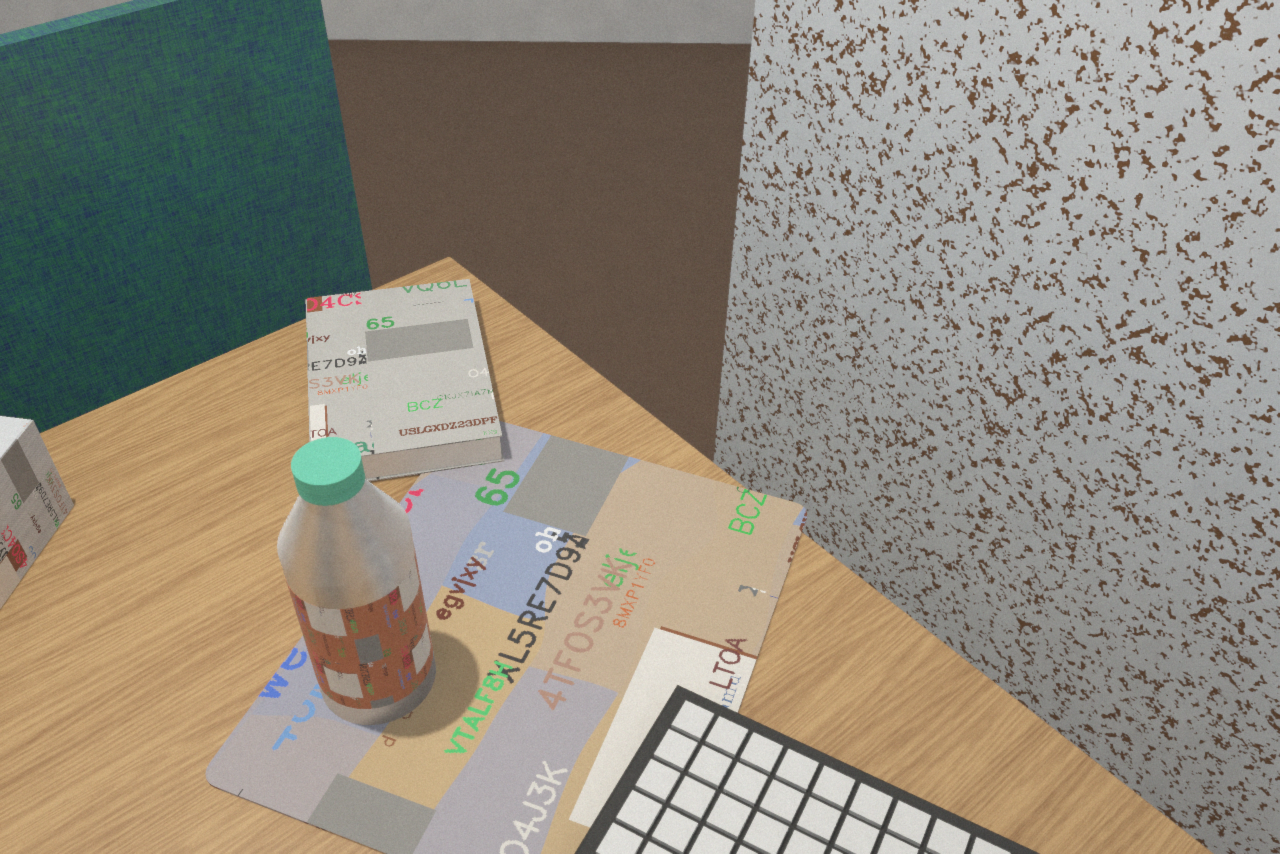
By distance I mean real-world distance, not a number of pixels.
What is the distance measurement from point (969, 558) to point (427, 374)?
60.8cm

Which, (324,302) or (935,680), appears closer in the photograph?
(935,680)

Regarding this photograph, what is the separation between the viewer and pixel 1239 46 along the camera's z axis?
694 mm

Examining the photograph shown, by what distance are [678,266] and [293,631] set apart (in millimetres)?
1626

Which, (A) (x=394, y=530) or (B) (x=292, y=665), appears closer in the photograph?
(A) (x=394, y=530)

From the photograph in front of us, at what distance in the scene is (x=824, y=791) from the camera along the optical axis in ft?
1.753

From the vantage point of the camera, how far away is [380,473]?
703 mm

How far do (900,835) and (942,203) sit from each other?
57.0 centimetres

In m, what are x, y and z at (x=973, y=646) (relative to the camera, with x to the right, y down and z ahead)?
(0.346, 0.228, 1.153)

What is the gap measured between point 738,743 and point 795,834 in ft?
0.174

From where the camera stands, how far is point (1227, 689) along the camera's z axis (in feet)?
3.033

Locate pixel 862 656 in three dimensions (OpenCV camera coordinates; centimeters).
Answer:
(12.3, 12.7, 61.5)

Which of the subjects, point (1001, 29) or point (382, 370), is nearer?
point (382, 370)

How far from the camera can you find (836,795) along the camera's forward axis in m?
0.533

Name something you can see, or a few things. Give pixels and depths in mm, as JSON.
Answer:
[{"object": "bottle", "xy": [356, 587], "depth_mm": 501}]

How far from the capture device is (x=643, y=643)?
616mm

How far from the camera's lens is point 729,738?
1.819 feet

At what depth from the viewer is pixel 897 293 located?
101.2cm
